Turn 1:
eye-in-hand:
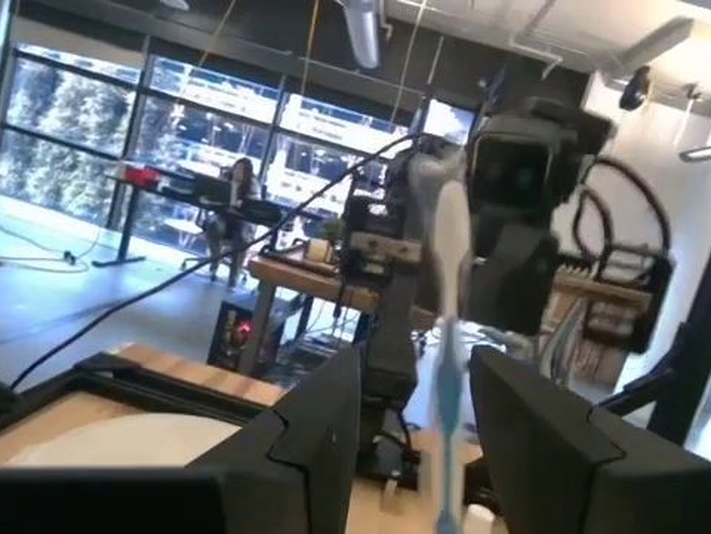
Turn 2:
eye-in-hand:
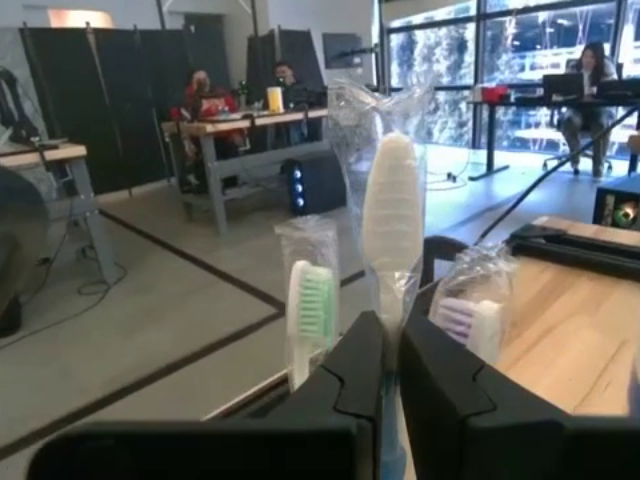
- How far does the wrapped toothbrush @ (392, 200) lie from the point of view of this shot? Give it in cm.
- 9 centimeters
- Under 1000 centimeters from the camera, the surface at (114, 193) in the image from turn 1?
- yes
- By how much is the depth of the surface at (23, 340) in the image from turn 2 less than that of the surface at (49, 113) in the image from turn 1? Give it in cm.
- 236 centimeters
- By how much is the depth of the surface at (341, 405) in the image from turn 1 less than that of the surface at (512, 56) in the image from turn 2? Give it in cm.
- 424 centimeters
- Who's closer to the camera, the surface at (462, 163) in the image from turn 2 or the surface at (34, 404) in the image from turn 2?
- the surface at (34, 404) in the image from turn 2
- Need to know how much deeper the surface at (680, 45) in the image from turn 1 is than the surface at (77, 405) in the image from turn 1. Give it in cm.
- 274 centimeters
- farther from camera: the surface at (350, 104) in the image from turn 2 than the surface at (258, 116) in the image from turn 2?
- no
